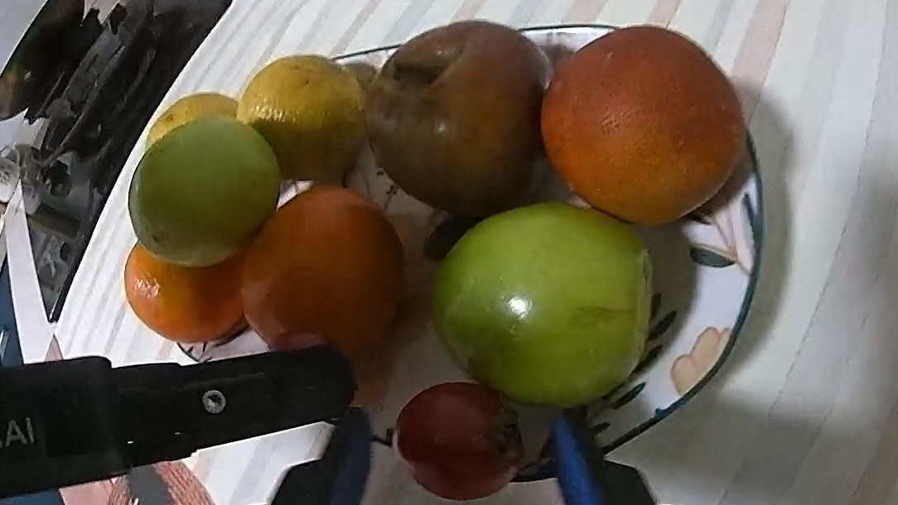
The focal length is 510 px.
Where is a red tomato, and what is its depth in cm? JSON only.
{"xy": [456, 436], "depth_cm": 11.5}
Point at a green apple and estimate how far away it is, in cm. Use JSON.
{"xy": [543, 298], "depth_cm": 11.3}
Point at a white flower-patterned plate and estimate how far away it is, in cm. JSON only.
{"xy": [704, 257], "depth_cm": 13.4}
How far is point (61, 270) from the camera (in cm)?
40.0
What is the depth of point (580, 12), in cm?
20.3
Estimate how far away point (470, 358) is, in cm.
12.6
